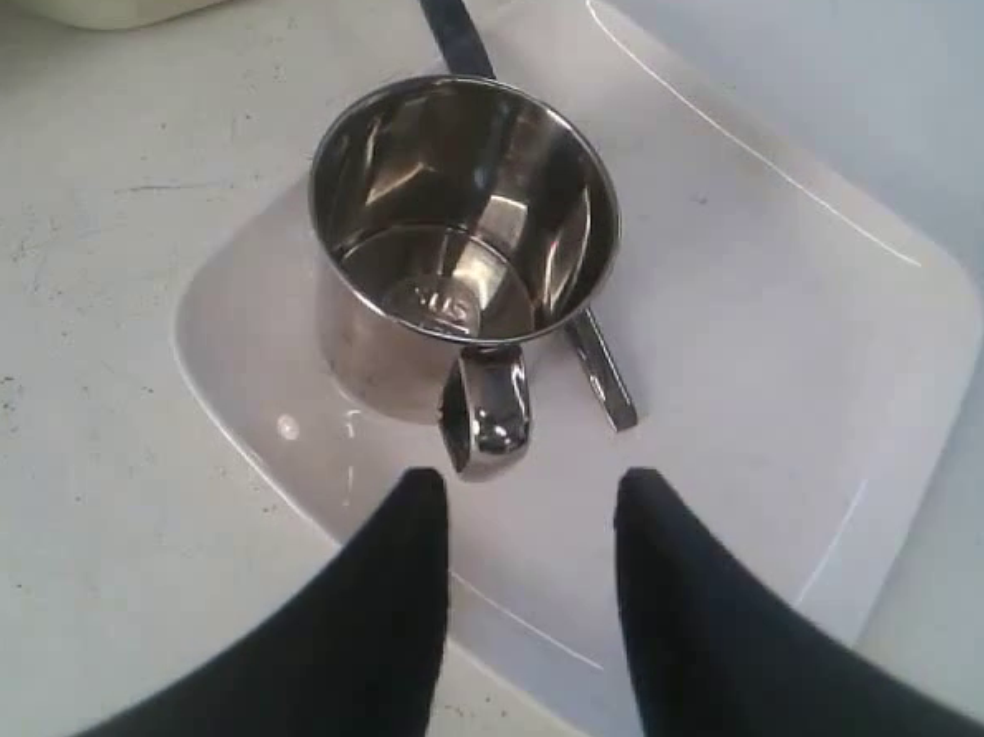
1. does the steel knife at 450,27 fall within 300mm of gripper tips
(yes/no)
Yes.
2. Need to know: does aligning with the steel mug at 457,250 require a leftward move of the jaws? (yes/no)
Yes.
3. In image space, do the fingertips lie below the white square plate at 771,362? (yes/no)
Yes.
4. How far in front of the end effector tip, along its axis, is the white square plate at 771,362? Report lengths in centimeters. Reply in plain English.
Projected onto the approach axis, the distance from the fingertips to the white square plate at 771,362 comes to 17.9cm.
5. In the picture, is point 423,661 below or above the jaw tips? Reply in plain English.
Point 423,661 appears below the jaw tips in the picture.
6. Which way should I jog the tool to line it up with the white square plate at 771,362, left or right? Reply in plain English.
Compared with the jaws, the white square plate at 771,362 is off to the right.
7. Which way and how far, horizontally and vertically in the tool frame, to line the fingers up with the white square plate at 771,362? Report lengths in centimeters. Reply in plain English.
The alignment correction needed for the white square plate at 771,362 in the tool frame is 9.2cm right and 5.4cm down.
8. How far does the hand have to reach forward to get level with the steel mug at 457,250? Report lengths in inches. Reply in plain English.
The along-axis distance from the fingertips to the steel mug at 457,250 works out to 6.8in.
